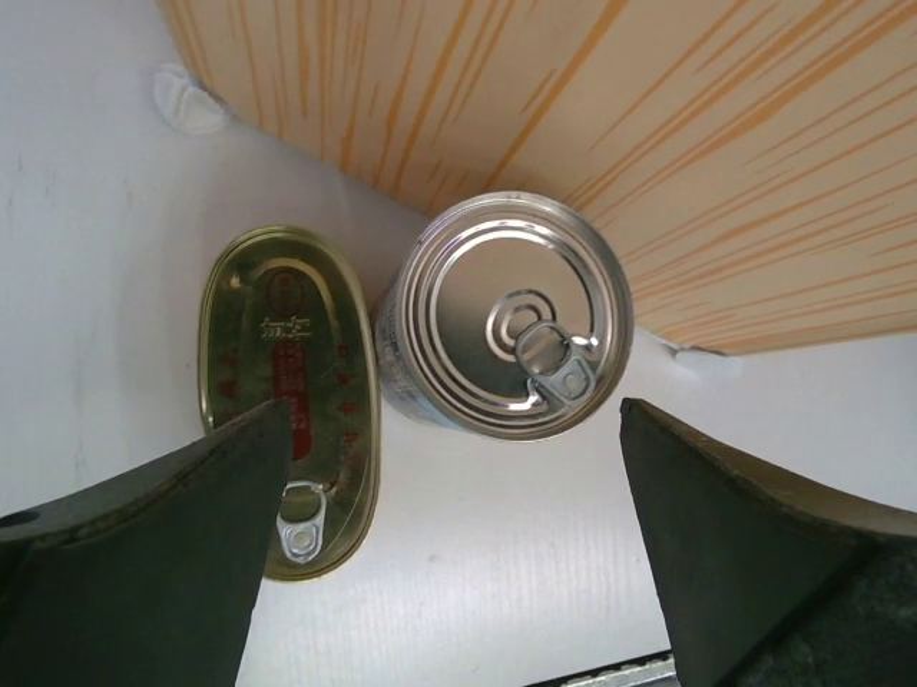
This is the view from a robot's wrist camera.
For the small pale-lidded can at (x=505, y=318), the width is 8 centimeters.
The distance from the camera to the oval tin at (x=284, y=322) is 23 centimeters.
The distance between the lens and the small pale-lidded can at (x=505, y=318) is 19 centimeters.
